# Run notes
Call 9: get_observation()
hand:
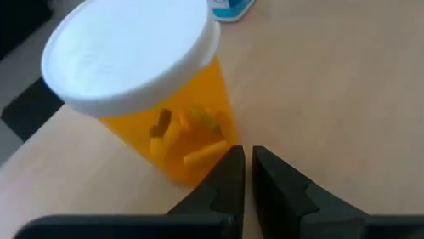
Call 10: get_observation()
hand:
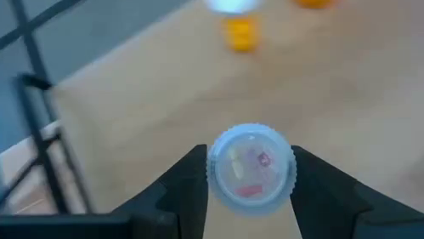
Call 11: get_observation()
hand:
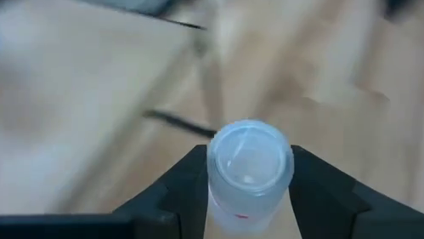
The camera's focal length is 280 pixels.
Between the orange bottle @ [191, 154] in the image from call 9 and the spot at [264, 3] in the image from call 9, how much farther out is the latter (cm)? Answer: 6.0 centimeters
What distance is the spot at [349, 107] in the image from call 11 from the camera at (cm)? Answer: 32.3 centimeters
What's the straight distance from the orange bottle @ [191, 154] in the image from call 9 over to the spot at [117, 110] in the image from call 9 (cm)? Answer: 4.0 centimeters
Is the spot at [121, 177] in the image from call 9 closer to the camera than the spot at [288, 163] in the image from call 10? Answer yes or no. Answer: No
